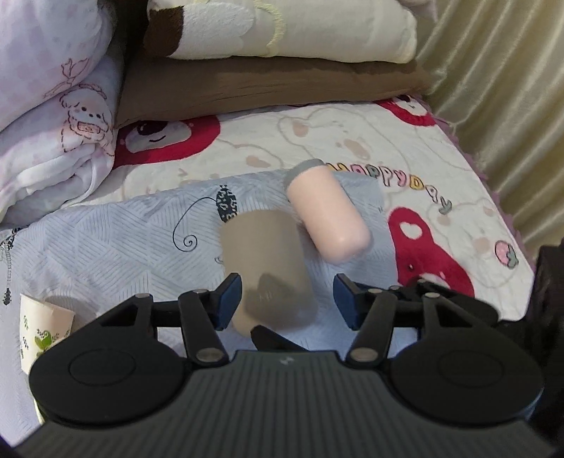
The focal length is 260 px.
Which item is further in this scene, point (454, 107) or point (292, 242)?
point (454, 107)

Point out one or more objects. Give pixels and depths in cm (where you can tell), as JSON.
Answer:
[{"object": "curtain", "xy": [510, 88]}, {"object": "bear-print bedspread", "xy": [441, 184], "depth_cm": 45.2}, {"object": "grey cap", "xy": [304, 169], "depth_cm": 29.0}, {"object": "beige cup", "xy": [268, 267], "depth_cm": 20.5}, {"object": "pale blue cloth", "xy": [116, 247], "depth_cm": 25.6}]

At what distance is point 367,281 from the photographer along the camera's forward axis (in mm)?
292

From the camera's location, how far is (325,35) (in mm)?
341

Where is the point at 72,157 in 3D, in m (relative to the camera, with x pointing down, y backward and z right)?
(-0.072, -0.231, -0.253)

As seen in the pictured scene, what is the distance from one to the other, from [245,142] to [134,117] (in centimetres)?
18.1

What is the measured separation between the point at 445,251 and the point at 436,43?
86.8 cm

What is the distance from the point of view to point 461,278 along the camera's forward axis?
1.144 ft

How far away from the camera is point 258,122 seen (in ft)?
1.411

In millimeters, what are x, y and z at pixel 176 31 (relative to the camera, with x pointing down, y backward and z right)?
(-237, -249, -138)

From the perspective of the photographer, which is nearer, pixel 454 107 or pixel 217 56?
pixel 217 56

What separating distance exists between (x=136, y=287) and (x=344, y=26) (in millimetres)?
471

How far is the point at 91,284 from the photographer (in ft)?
0.741

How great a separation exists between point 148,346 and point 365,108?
55.6 centimetres

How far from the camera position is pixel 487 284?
35.0 centimetres

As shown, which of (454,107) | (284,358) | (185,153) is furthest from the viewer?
(454,107)

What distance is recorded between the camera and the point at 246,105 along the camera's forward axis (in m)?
0.413

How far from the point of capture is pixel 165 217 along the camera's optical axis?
0.289 meters
